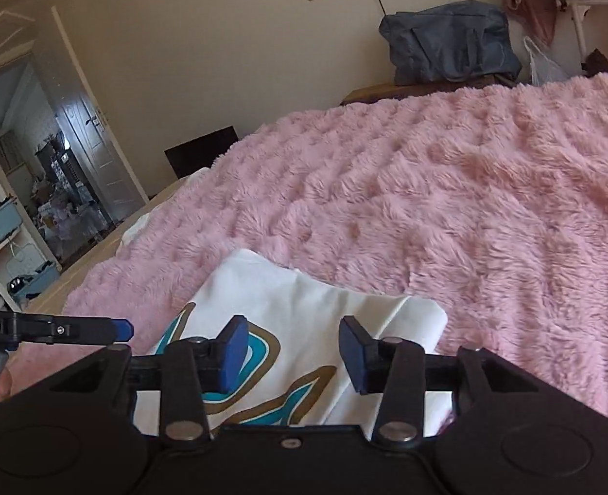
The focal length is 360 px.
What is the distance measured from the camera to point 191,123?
7.276 feet

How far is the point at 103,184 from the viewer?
293.5 cm

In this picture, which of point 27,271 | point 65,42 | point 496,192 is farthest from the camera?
point 65,42

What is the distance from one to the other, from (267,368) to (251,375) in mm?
13

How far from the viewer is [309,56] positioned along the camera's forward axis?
1620 millimetres

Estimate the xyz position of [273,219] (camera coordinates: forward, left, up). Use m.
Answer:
(0.474, 0.040, 0.036)

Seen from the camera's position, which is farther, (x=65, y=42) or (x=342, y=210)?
(x=65, y=42)

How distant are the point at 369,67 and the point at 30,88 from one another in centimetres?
389.8

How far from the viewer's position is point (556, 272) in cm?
22.1

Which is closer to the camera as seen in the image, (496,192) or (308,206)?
(496,192)

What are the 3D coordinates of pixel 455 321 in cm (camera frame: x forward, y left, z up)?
(23.0, -10.4, -5.1)

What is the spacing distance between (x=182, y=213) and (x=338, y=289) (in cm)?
40.9

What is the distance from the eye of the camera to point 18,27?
1.79 m

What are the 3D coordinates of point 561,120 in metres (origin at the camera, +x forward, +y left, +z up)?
(0.409, -0.381, 0.183)

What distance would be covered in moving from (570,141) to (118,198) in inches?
127.57

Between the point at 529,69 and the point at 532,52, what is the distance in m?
0.07

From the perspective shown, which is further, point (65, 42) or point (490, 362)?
point (65, 42)

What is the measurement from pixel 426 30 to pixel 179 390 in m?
1.41

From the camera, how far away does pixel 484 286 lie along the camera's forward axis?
9.62 inches

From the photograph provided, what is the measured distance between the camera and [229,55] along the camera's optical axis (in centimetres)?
180.2

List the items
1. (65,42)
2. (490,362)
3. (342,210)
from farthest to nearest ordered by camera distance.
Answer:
(65,42) > (342,210) > (490,362)

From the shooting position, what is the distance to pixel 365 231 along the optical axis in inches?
14.29

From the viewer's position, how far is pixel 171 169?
254.4 cm
